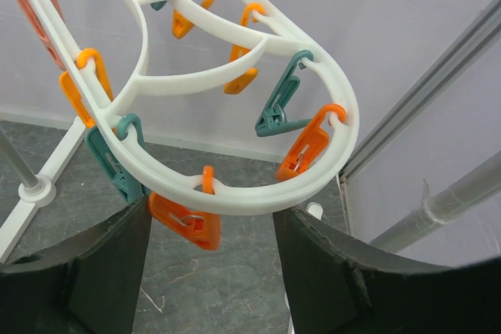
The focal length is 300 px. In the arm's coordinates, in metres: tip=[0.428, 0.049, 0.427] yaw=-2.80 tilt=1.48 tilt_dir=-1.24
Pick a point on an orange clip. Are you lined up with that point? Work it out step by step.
Orange clip: pixel (195, 224)
Spot straight below the gripper: (178, 318)
Offset right in the image ≈ -0.007 m (measured in the arm's xy plane; from this camera angle, the point appears right of the landing spot)
Offset up in the image ≈ -0.009 m (measured in the arm's xy plane; from this camera angle, the point appears above the landing spot)
Image right, in the arm's axes = (cos(yaw), sin(yaw)) = (cos(-2.80), sin(-2.80)) = (-0.942, -0.335)
Image up, in the arm's axes = (-sin(yaw), cos(yaw)) = (0.335, -0.942)
Move = offset right * image right + offset up * image up = -0.007 * (-0.942, -0.335) + (-0.009) * (0.335, -0.942) = (0.004, 0.011) m
Target = tip + move = (0.428, 0.049) + (0.004, 0.011) = (0.432, 0.060) m
Distance to move = sqrt(0.004^2 + 0.011^2) = 0.012 m
Lined up (within 0.02 m)? 0.012 < 0.02, so yes
